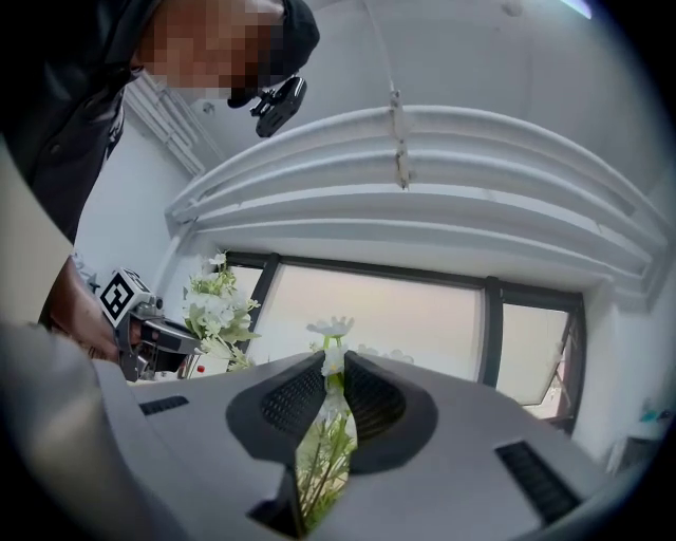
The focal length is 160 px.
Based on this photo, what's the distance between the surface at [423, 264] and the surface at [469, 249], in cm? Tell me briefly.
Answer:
Going straight from the surface at [423, 264] to the surface at [469, 249] covers 27.3 centimetres.
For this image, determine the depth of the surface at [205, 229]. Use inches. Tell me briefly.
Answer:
The surface at [205, 229] is at a depth of 61.8 inches.
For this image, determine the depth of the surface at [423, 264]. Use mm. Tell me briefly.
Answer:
Looking through the camera, the surface at [423, 264] is about 847 millimetres away.
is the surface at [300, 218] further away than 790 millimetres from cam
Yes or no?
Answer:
yes
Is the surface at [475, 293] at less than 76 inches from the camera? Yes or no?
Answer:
yes
